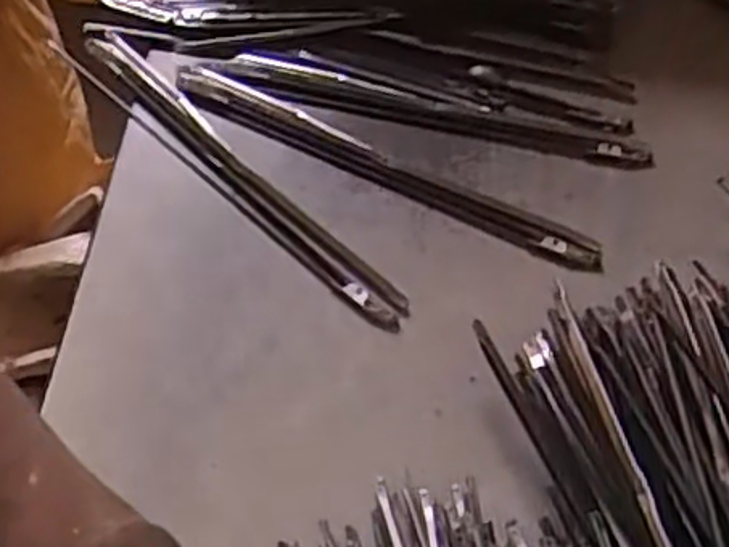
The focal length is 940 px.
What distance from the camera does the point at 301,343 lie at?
1.134 feet

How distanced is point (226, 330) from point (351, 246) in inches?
2.36

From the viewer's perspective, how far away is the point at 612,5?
44.3 centimetres

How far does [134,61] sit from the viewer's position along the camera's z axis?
1.345ft

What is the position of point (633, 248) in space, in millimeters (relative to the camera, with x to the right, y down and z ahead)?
(108, -10, 385)

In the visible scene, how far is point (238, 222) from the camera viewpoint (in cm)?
37.2

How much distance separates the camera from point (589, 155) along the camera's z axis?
0.405m

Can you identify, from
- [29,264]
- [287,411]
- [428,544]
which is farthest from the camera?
[29,264]

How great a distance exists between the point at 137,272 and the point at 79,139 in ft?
1.440

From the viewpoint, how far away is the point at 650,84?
43.1 cm

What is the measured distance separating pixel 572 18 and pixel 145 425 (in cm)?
26.6

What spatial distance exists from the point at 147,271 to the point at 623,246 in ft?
0.622

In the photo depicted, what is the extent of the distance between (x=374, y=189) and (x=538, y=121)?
0.081 m

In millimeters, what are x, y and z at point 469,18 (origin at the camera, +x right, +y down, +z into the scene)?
(47, -116, 431)

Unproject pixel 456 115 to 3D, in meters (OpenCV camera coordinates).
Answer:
(0.040, -0.069, 0.410)

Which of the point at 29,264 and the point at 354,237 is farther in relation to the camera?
the point at 29,264

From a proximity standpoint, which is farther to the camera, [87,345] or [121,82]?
[121,82]

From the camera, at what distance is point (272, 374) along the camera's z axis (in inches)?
13.35

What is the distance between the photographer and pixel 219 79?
0.410 metres

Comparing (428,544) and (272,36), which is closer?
(428,544)

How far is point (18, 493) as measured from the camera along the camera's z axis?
8.78 inches

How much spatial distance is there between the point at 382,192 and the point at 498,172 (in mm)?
50

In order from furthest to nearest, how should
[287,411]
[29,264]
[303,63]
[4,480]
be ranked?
[29,264] > [303,63] > [287,411] > [4,480]
